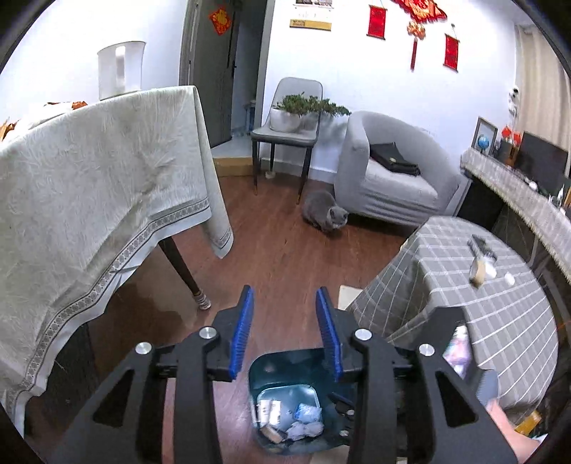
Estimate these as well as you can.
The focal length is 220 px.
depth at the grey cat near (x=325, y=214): 112.6 cm.
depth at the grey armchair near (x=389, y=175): 109.0 cm.
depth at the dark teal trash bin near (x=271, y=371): 47.3 cm.
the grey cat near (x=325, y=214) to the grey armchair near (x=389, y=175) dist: 43.9 cm.
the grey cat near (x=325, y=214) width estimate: 18.6 cm.
